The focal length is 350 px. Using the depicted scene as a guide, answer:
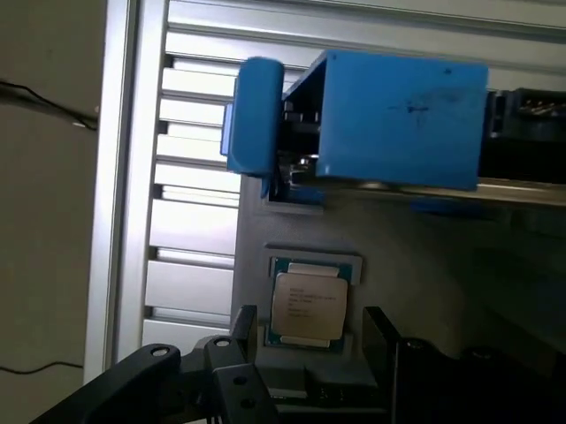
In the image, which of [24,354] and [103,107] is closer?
[103,107]

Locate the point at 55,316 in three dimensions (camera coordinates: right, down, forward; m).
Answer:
(-0.732, 0.325, 1.110)

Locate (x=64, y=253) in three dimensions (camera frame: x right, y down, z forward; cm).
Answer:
(-69.0, 12.0, 109.0)

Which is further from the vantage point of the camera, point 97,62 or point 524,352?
point 97,62

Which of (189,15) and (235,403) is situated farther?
(189,15)

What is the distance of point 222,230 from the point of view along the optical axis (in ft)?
0.718

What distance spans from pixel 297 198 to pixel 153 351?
123mm

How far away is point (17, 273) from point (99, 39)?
780 mm

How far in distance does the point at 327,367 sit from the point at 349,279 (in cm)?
6.2

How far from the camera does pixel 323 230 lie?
212 mm

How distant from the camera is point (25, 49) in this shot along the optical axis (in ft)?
3.429

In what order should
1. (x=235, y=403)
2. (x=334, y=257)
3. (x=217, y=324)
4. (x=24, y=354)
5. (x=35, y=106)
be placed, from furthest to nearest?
(x=24, y=354)
(x=35, y=106)
(x=217, y=324)
(x=334, y=257)
(x=235, y=403)

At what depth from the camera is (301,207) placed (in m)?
0.179

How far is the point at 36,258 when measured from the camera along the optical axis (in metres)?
1.097

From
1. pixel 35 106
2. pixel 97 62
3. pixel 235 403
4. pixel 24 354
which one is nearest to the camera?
pixel 235 403

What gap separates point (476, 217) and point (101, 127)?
0.734ft

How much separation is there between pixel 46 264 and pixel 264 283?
3.800 ft

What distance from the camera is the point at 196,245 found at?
22.1cm

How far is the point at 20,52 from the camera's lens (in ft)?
3.436

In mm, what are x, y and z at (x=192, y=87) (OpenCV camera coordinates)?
(-55, -79, 213)

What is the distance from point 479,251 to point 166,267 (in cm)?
19.5

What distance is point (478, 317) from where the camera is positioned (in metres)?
0.214

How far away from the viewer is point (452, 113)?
55mm
